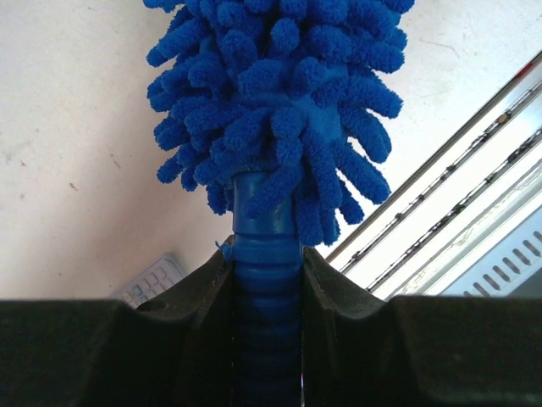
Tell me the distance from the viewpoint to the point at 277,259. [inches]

4.5 inches

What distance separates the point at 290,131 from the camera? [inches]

3.8 inches

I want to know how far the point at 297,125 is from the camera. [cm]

9.8 centimetres

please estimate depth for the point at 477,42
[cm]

27.9 centimetres

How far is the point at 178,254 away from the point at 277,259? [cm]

24.3 centimetres

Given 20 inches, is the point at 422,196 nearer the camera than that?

yes

